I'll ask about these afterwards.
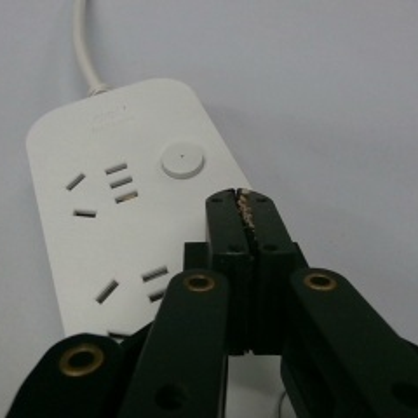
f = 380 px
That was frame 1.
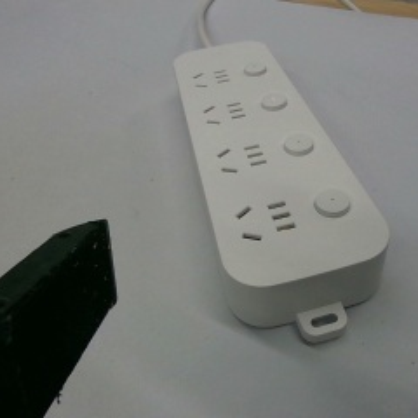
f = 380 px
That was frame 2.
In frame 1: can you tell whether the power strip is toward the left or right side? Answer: left
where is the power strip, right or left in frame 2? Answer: right
